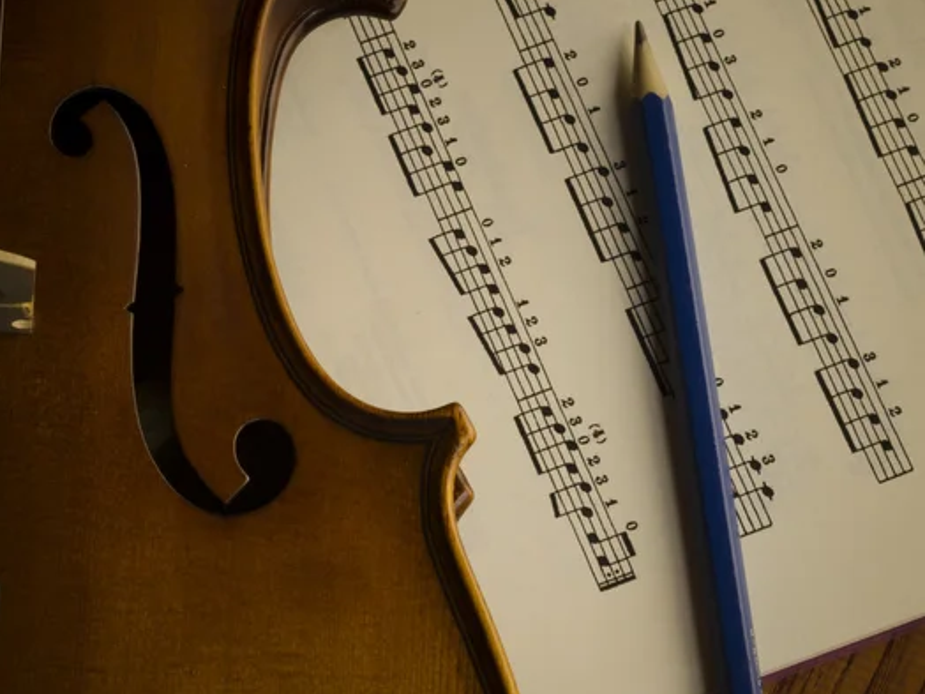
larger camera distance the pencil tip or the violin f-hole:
The pencil tip.
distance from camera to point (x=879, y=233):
36.8cm.
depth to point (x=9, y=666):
28.3cm.
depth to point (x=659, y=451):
35.7cm.
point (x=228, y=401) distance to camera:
29.8cm.
